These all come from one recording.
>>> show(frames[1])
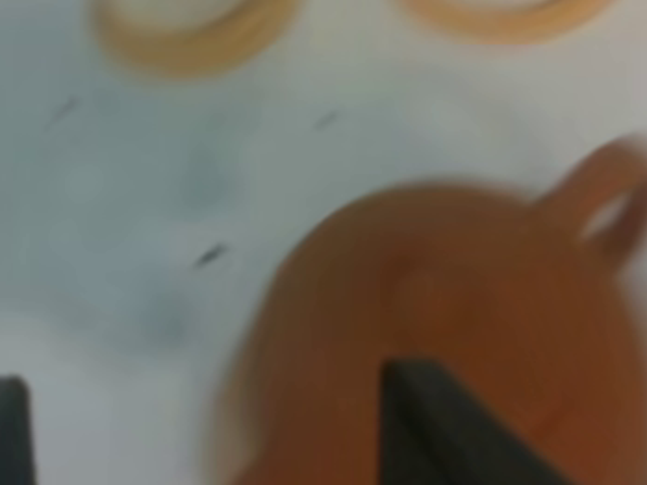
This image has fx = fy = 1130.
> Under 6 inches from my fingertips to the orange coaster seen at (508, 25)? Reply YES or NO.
NO
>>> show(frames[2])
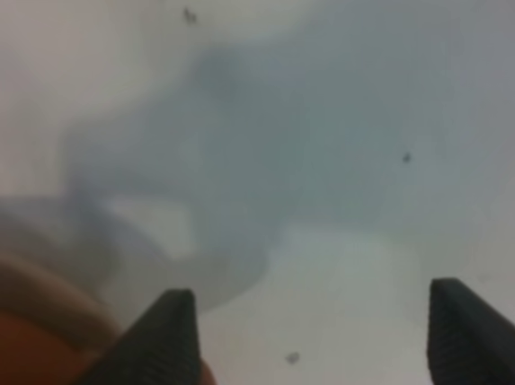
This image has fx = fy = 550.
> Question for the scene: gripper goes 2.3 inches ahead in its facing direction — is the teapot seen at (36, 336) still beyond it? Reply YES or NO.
NO
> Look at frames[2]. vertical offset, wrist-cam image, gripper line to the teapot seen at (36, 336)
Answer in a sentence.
Jog 1.1 inches down.
